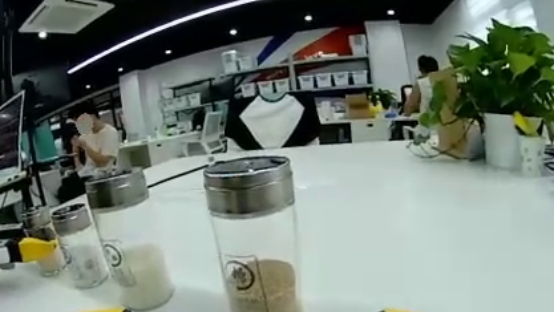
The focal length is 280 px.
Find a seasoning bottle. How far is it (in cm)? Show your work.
Position in the image: (257, 248)
Opposite edges: (218, 252), (297, 245)
Span in the image = √((297 − 218)² + (252 − 245)²) = 79 px
Real span ≈ 4.9 cm
Distance from the camera = focal length × real span / span in the image = 280 × 4.9 / 79 = 17.4 cm
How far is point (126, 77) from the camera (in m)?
5.388
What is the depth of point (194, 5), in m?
3.447
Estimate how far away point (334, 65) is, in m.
4.482
